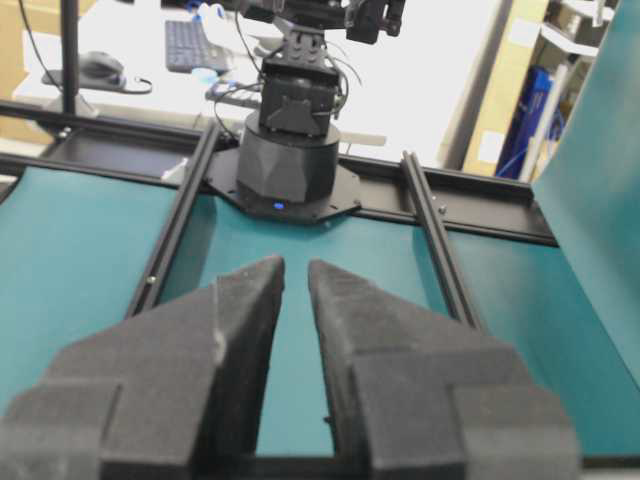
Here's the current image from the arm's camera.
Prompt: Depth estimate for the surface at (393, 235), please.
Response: around 0.821 meters

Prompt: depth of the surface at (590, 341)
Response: around 0.697 meters

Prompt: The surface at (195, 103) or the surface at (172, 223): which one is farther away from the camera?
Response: the surface at (195, 103)

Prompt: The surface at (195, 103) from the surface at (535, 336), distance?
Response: around 0.763 meters

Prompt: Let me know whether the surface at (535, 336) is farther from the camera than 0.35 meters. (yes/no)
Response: yes

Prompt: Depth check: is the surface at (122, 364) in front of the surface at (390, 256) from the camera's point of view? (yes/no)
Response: yes

